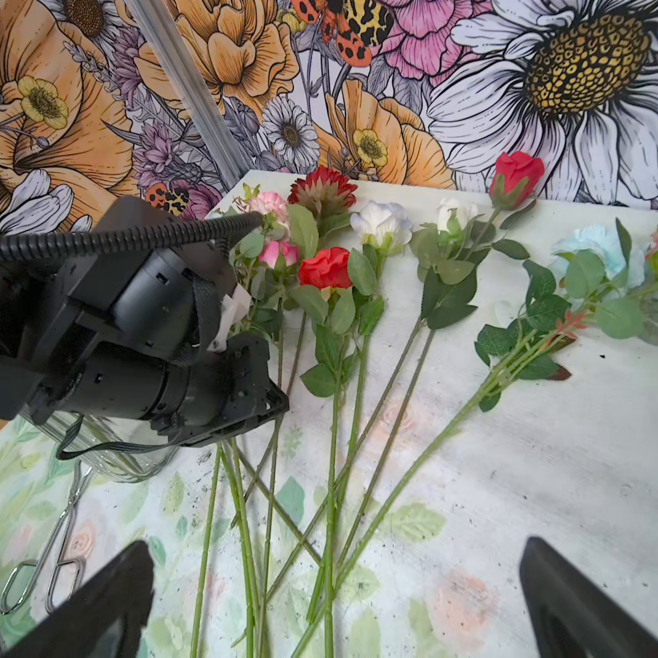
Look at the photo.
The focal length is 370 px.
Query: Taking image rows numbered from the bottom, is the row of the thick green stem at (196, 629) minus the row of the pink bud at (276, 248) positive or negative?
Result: negative
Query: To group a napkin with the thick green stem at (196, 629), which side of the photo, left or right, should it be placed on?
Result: left
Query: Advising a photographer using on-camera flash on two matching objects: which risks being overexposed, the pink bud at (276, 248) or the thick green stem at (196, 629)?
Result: the thick green stem
